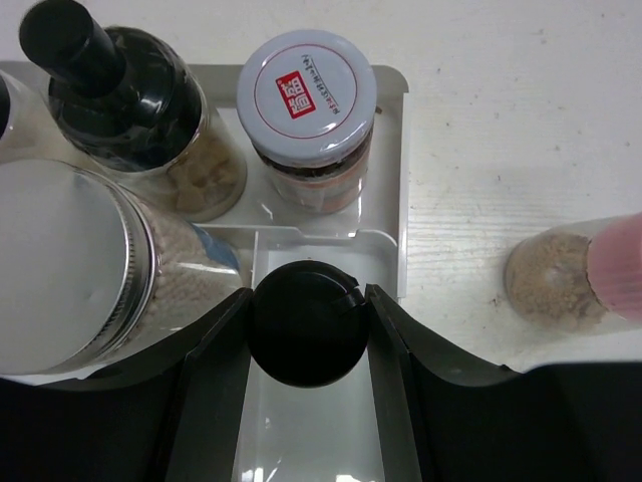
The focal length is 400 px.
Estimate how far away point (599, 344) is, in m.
0.234
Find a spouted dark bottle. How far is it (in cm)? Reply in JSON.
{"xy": [110, 85], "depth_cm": 14.6}
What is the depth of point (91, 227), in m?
0.102
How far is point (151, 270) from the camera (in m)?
0.111
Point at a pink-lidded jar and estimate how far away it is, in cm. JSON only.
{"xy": [577, 276], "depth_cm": 17.9}
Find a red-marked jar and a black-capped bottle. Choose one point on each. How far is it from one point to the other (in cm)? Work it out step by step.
Red-marked jar: pixel (306, 95), depth ≈ 16.8 cm
Black-capped bottle: pixel (308, 336), depth ≈ 12.4 cm
Gap across the image ≈ 9.2 cm
Depth gap = 16.8 - 12.4 = 4.4 cm
Straight-line distance = √(gap across the image² + depth gap²) = √(9.2² + 4.4²) = 10.2 cm
